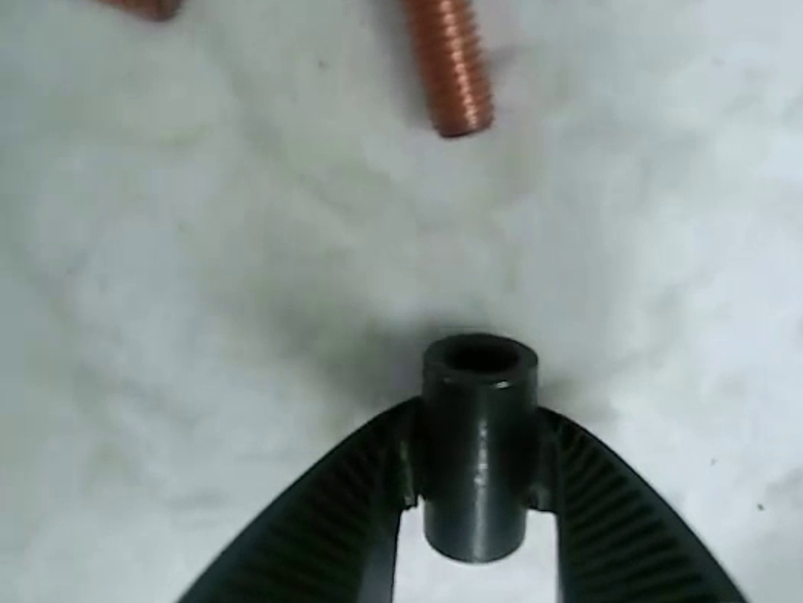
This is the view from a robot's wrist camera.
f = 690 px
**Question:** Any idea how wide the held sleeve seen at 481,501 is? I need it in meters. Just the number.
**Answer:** 0.023

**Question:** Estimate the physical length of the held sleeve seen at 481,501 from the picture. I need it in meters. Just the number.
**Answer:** 0.039

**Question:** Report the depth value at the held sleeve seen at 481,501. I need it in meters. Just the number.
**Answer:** 0.113

